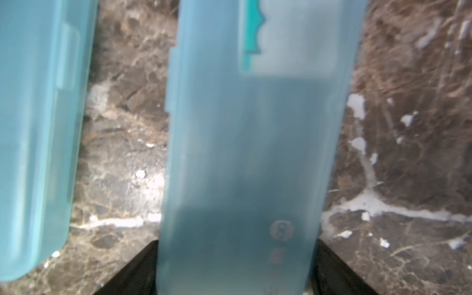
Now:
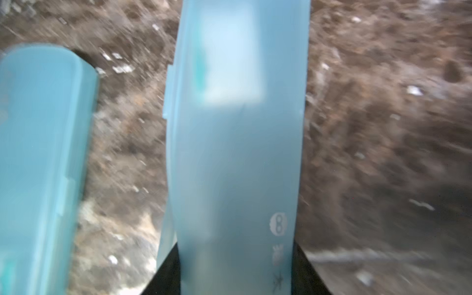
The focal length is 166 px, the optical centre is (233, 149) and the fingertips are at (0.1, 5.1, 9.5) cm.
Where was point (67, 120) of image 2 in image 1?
out of view
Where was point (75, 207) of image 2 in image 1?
[82, 91]
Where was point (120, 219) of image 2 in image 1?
[151, 117]
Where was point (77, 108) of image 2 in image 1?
out of view
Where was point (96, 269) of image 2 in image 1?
[113, 180]
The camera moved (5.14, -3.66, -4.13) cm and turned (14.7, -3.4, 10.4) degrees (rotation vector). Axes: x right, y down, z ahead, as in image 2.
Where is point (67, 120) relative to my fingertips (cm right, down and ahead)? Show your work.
Same point in image 1: out of view, so can't triangulate
Depth by eye: about 12.1 cm
Right of the camera: about -12.2 cm
Down from the camera: about -2.0 cm
From the fingertips = (right, down, depth) - fingertips = (-12.2, -2.0, 12.1) - (0.1, 5.1, 9.5) = (-12.3, -7.1, 2.6) cm
Is that point where the fingertips would close? no
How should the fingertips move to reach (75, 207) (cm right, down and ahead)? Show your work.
Same point in image 1: (82, 91)
Lens distortion: small, but non-square pixels can throw off triangulation
Depth by eye: about 13.2 cm
Right of the camera: about -12.7 cm
Down from the camera: about 4.3 cm
From the fingertips = (right, down, depth) - fingertips = (-12.7, 4.3, 13.2) - (0.1, 5.1, 9.5) = (-12.8, -0.8, 3.7) cm
Is that point where the fingertips would close? no
